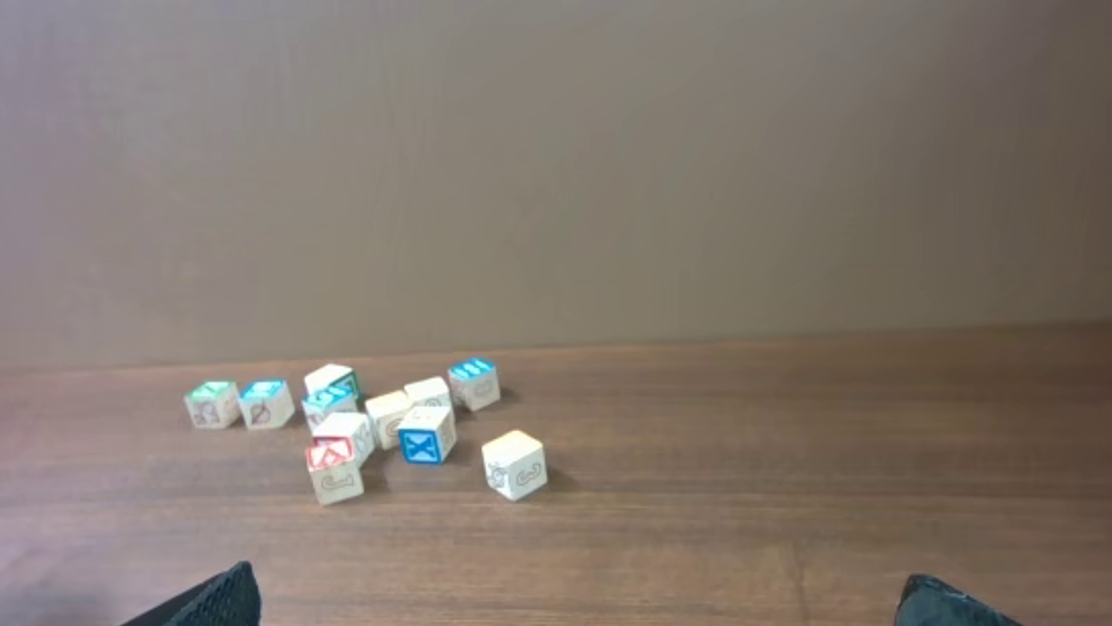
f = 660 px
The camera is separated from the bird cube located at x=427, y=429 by 464 mm.
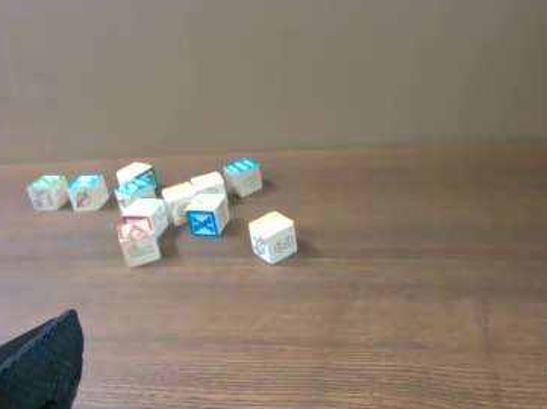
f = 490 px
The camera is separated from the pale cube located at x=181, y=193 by 499 mm.
